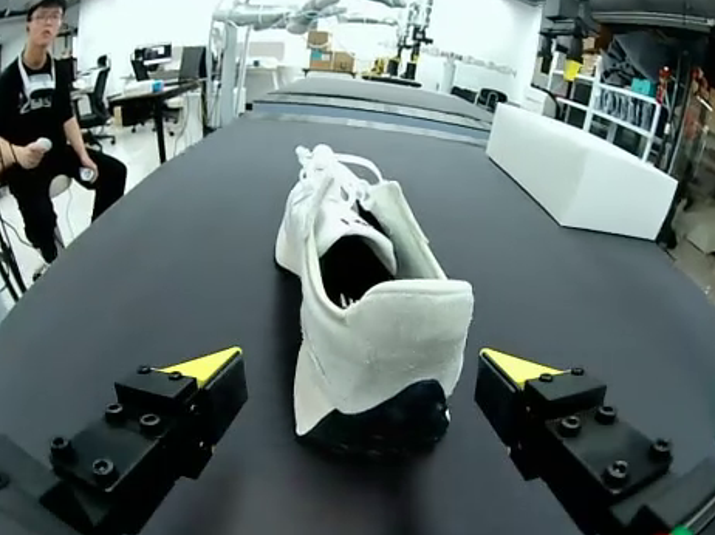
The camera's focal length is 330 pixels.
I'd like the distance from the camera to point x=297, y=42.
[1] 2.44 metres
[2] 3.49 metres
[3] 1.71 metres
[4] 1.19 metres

2

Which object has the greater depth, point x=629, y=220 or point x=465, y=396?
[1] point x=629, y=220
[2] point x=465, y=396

1

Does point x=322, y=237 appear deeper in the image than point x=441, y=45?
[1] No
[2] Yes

1

